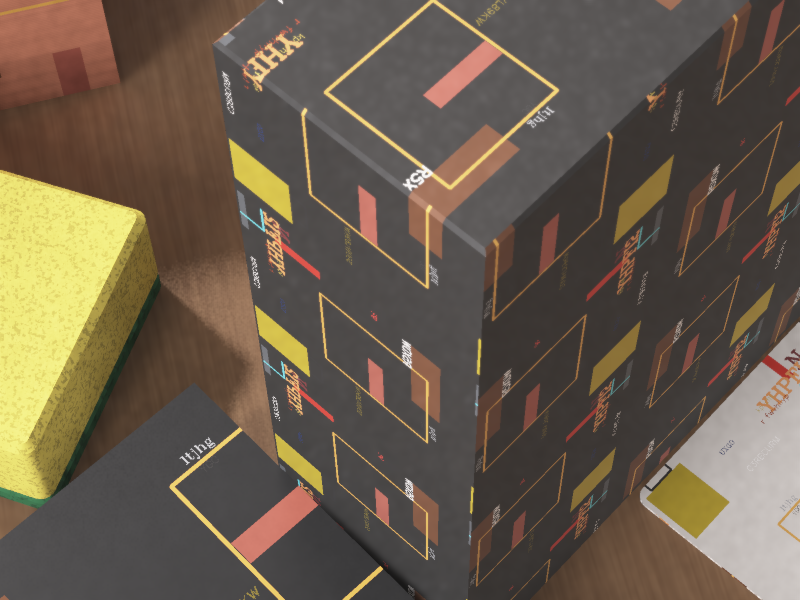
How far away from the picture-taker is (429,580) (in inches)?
17.04

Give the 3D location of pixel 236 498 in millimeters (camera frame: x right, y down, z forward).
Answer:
(-39, 47, 455)

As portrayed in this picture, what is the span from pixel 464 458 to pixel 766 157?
88mm

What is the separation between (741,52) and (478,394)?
75 mm

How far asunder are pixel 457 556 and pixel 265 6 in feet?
0.457

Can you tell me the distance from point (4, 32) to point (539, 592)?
207mm

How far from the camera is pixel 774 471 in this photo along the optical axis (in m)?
0.486

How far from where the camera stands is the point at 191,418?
46.6 cm

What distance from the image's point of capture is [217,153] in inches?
21.18

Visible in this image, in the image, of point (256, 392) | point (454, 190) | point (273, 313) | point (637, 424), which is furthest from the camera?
point (256, 392)

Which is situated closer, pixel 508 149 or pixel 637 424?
pixel 508 149

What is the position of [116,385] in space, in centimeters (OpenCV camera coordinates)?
(-7.4, 2.2, 50.2)

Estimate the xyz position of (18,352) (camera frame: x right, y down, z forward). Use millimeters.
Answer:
(-93, 13, 466)

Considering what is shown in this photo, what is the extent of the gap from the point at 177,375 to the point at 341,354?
138 mm

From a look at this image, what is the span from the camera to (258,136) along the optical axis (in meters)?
0.329

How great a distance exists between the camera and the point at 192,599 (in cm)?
44.2

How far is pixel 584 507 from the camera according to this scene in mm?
453

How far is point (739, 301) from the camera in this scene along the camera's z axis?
0.445 metres

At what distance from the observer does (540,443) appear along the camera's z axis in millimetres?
388

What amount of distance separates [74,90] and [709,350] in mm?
204

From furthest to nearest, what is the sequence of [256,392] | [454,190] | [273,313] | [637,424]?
1. [256,392]
2. [637,424]
3. [273,313]
4. [454,190]

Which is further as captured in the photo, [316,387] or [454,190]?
[316,387]

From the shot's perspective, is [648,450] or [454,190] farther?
[648,450]
